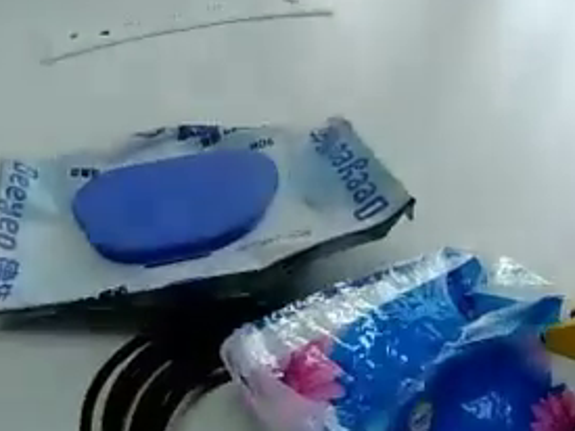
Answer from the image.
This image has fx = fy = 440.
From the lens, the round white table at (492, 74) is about 38.1 cm away.
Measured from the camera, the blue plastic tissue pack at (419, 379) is 12.9 cm away.
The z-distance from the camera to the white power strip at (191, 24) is 39.4 cm.
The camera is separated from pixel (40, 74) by 32.9 cm.
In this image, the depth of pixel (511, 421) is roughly 14.5 cm.
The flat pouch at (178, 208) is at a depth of 20.8 cm.
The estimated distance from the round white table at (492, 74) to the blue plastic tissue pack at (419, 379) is 35.3 cm.
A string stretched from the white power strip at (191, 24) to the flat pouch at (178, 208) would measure 26.3 cm.
